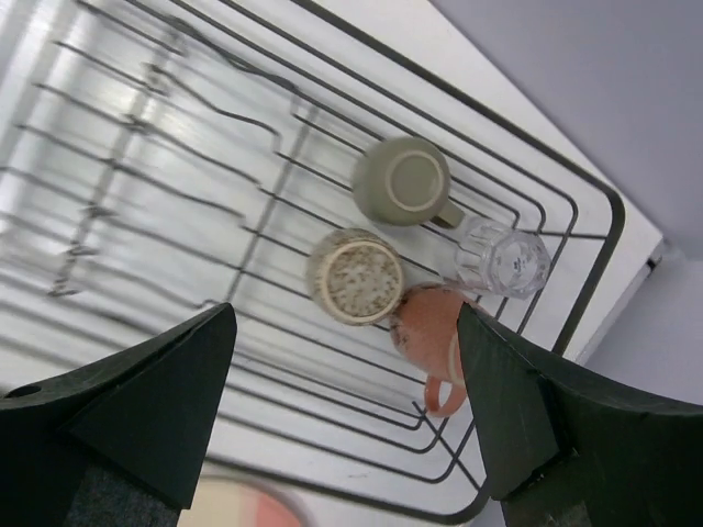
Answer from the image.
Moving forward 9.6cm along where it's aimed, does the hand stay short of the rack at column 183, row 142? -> yes
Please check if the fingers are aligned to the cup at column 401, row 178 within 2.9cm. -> no
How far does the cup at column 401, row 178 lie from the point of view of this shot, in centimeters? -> 28.6cm
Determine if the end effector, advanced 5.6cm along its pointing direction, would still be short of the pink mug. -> yes
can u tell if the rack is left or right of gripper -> left
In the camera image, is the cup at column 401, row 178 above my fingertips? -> yes
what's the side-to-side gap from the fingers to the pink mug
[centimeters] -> 4.9cm to the right
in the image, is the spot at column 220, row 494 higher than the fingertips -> no
